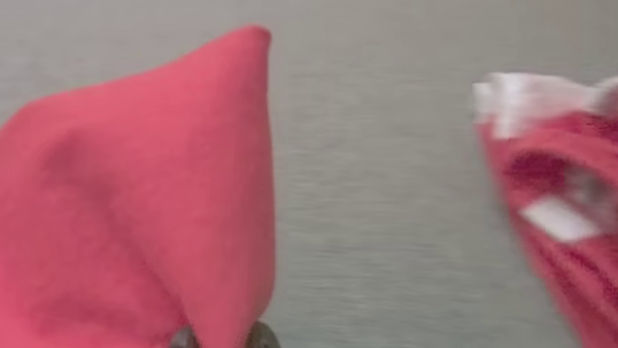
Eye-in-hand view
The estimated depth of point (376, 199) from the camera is 21.4 cm.
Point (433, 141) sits 24.0 cm from the camera.
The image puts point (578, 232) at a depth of 19.3 cm.
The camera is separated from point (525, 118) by 22.6 cm.
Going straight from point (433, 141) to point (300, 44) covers 8.4 cm.
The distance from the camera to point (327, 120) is 24.4 cm.
